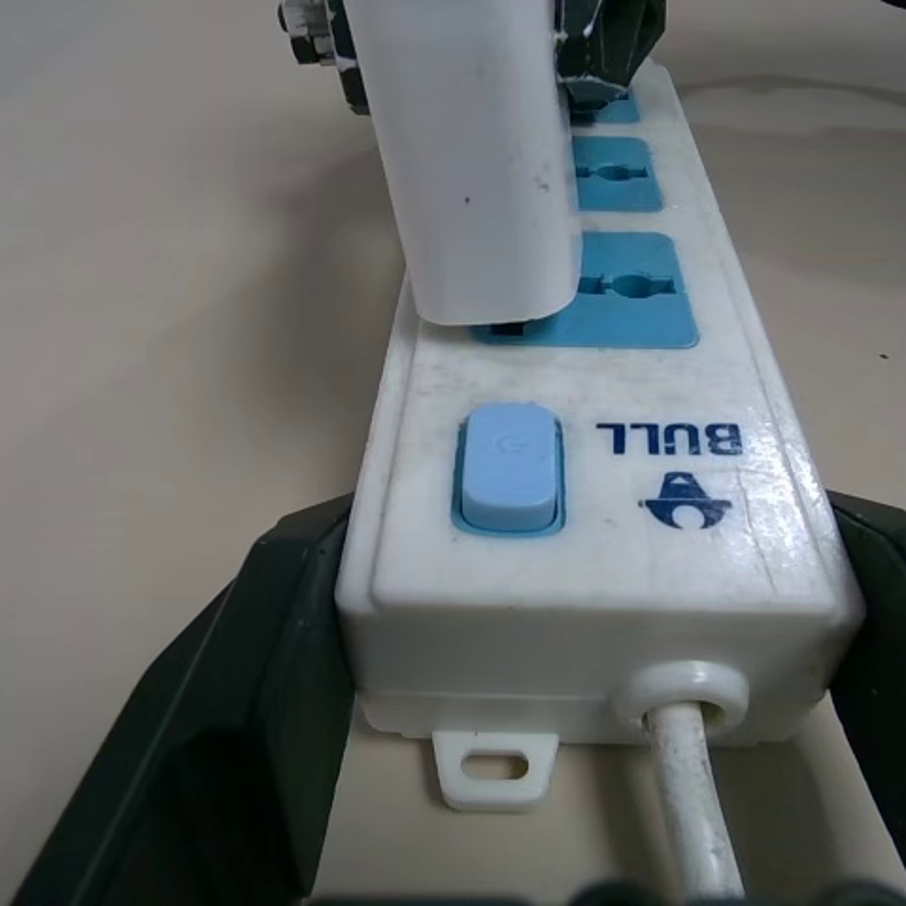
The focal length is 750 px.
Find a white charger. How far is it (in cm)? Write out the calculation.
Location: (470, 168)
Opposite edges: (383, 167), (571, 144)
Size in pixels = sqrt((571 - 383)^2 + (167 - 144)^2) = 189 px
Real size: about 2.3 cm
Depth = focal length * real size / size in pixels = 750 * 2.3 / 189 = 9.1 cm
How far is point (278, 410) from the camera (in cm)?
14.3
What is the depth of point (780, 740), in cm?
9.6
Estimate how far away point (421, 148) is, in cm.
8.3
